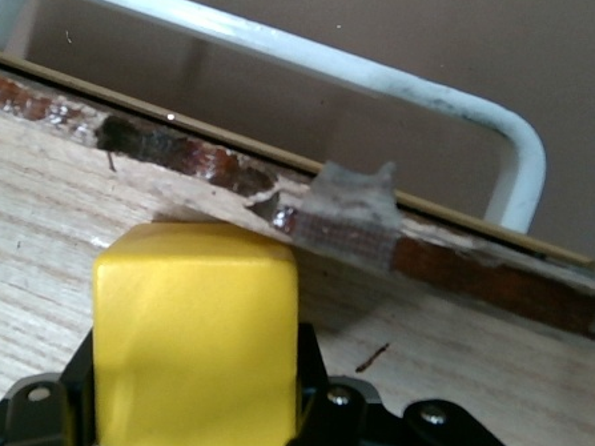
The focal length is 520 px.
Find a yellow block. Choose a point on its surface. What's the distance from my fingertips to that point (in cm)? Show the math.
Where the fingertips would meet: pixel (206, 350), depth ≈ 16.4 cm
Yellow block: pixel (197, 300), depth ≈ 12.4 cm
Ahead = object depth - fingertip depth = 12.4 - 16.4 = -4.0 cm
Right of the fingertips ≈ 0.1 cm
Down from the fingertips ≈ -2.7 cm
Distance = sqrt(ahead^2 + right^2 + down^2) = sqrt((-4.0)^2 + 0.1^2 + (-2.7)^2) = 4.8 cm
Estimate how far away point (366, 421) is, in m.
0.110
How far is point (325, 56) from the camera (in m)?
0.137
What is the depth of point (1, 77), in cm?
11.0
